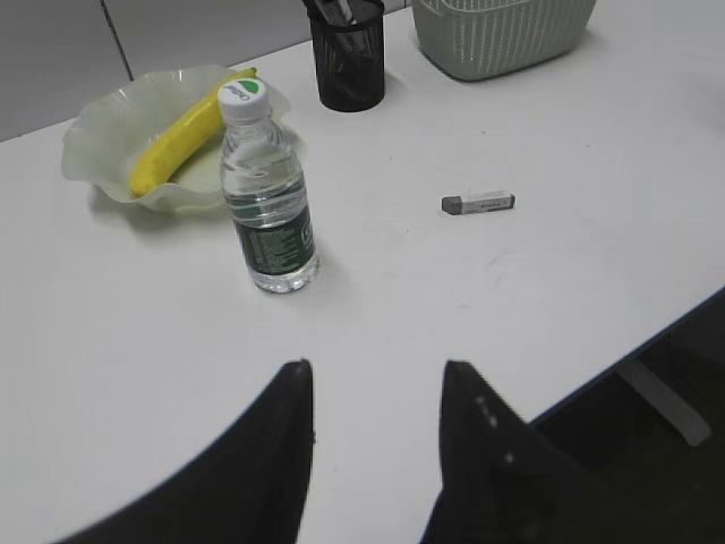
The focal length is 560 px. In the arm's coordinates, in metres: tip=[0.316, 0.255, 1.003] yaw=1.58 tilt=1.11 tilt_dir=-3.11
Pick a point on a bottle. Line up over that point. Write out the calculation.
Bottle: pixel (269, 198)
Where the gripper would land: below the picture
Offset right in the picture: about -0.075 m
Offset up in the picture: about 0.228 m
Picture right, in the arm's axes = (cos(yaw), sin(yaw)) = (cos(1.58), sin(1.58)) = (-0.009, 1.000)
Picture up, in the arm's axes = (-sin(yaw), cos(yaw)) = (-1.000, -0.009)
Move = offset right * picture right + offset up * picture up = -0.075 * (-0.009, 1.000) + 0.228 * (-1.000, -0.009) = (-0.227, -0.077) m
Target = tip + move = (0.316, 0.255) + (-0.227, -0.077) = (0.089, 0.178) m
Length of the move = sqrt((-0.227)^2 + (-0.077)^2) = 0.240 m
Already lined up (within 0.02 m)? 0.240 >= 0.02, so no
